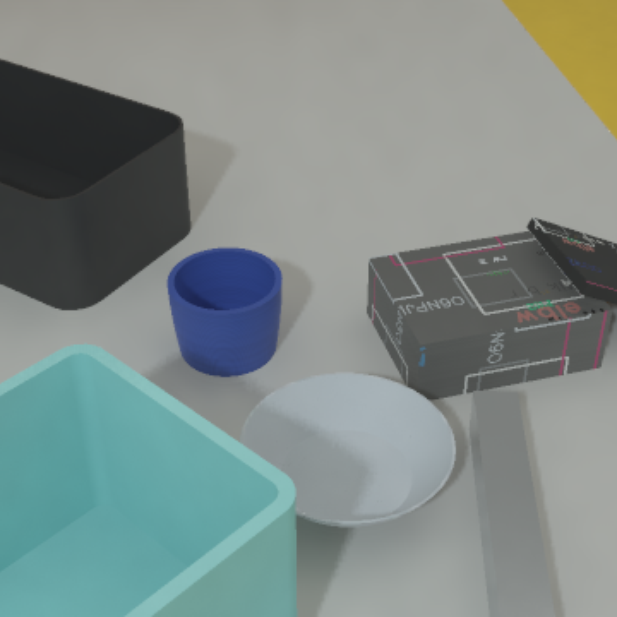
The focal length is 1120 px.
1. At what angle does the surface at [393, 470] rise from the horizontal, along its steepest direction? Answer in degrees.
0 deg
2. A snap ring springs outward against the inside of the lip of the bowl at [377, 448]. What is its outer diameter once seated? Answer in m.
0.089 m
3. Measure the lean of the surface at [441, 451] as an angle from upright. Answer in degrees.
37 deg
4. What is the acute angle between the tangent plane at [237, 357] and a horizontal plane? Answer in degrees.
83 deg
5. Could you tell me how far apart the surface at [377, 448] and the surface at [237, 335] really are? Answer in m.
0.087 m
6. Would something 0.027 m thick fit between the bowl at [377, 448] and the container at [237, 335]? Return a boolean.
true
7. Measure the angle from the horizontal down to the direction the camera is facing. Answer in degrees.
37 deg
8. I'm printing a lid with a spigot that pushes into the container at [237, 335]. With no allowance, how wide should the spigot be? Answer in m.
0.049 m
